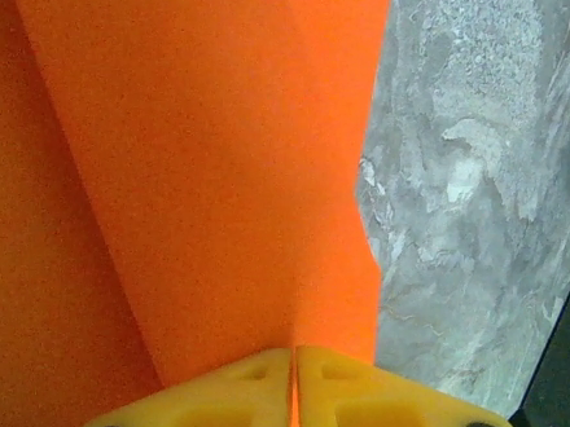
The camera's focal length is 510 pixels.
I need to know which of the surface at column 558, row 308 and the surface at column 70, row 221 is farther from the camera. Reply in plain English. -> The surface at column 558, row 308, it's more distant.
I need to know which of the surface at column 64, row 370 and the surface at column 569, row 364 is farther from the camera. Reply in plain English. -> The surface at column 569, row 364, it's more distant.
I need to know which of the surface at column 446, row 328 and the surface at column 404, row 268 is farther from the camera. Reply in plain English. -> The surface at column 446, row 328, it's more distant.
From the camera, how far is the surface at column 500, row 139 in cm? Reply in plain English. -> I'd say 17 cm.
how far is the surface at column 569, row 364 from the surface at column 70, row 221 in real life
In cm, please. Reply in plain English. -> roughly 37 cm
